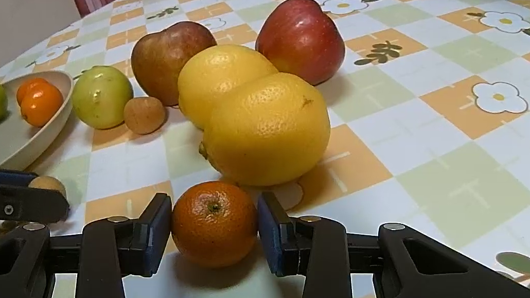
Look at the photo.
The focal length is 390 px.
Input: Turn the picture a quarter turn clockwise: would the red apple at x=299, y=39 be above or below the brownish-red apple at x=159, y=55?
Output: Below.
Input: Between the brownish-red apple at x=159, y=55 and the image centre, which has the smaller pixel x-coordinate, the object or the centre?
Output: The object.
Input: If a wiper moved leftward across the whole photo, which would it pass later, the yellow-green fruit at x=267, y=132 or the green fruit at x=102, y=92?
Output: The green fruit.
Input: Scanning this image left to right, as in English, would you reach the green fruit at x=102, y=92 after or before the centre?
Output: Before.
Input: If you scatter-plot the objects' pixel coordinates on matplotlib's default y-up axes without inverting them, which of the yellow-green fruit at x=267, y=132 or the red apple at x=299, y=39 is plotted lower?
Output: The red apple.
